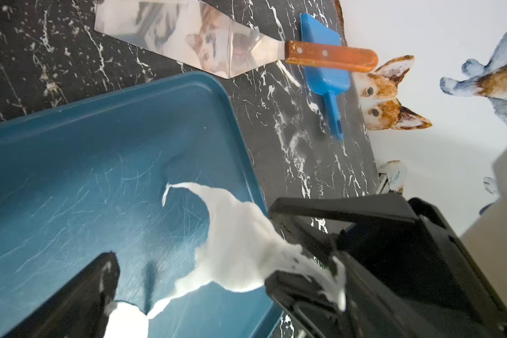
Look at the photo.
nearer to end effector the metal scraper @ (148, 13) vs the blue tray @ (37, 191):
the blue tray
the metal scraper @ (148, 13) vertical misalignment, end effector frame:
up by 0.091 m
